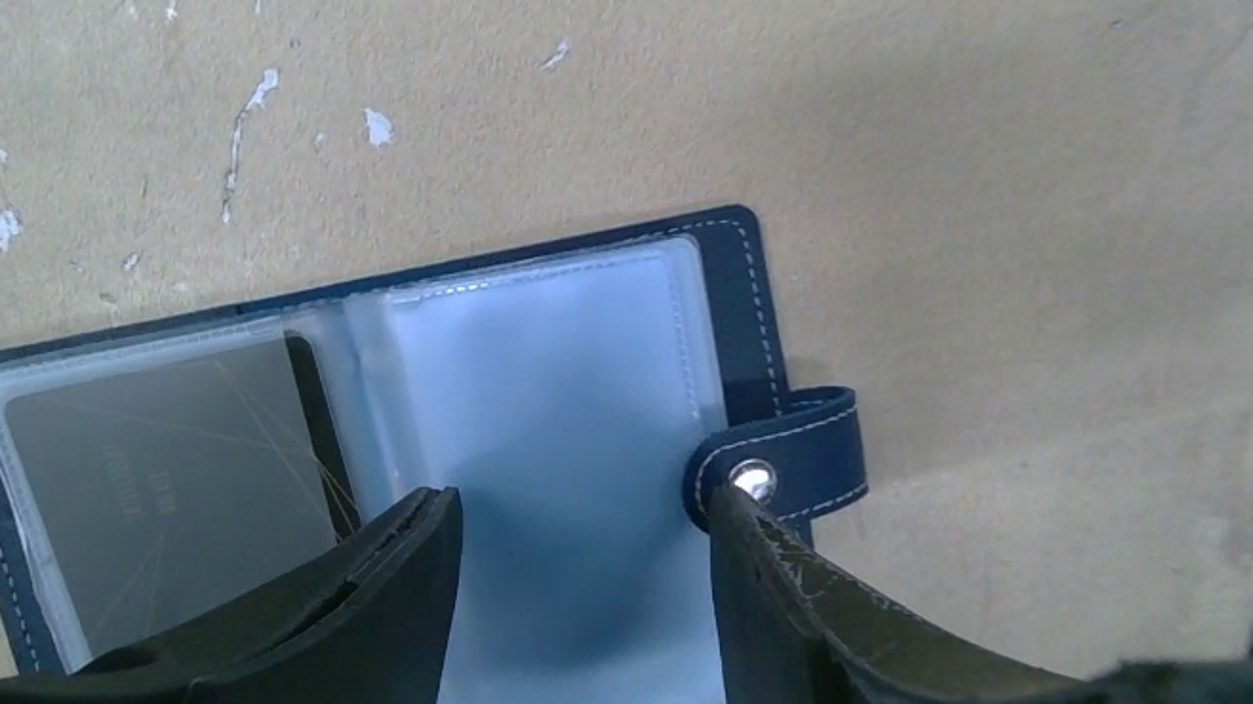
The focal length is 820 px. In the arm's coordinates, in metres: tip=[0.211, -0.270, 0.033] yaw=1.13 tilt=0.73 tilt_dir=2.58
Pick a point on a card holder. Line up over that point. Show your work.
Card holder: pixel (555, 377)
Where the gripper would land: (579, 489)
Offset right in the picture ≈ -0.004 m
Offset up in the picture ≈ 0.022 m
Picture right, in the arm's axes = (cos(yaw), sin(yaw)) = (cos(1.13), sin(1.13)) = (0.427, 0.904)
Picture up, in the arm's axes = (-sin(yaw), cos(yaw)) = (-0.904, 0.427)
Move = offset right · picture right + offset up · picture up = -0.004 · (0.427, 0.904) + 0.022 · (-0.904, 0.427) = (-0.022, 0.006) m
Goal = tip + move = (0.211, -0.270) + (-0.022, 0.006) = (0.189, -0.264) m
Distance to move = √((-0.022)² + 0.006²) = 0.023 m
Lined up before moving (within 0.02 m)? 0.023 ≥ 0.02, so no
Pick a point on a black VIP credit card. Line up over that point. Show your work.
Black VIP credit card: pixel (178, 453)
Where the gripper would land: (579, 489)
Offset right in the picture ≈ -0.075 m
Offset up in the picture ≈ 0.008 m
Picture right, in the arm's axes = (cos(yaw), sin(yaw)) = (cos(1.13), sin(1.13)) = (0.427, 0.904)
Picture up, in the arm's axes = (-sin(yaw), cos(yaw)) = (-0.904, 0.427)
Move = offset right · picture right + offset up · picture up = -0.075 · (0.427, 0.904) + 0.008 · (-0.904, 0.427) = (-0.039, -0.064) m
Goal = tip + move = (0.211, -0.270) + (-0.039, -0.064) = (0.172, -0.334) m
Distance to move = √((-0.039)² + (-0.064)²) = 0.075 m
Lined up before moving (within 0.02 m)? 0.075 ≥ 0.02, so no
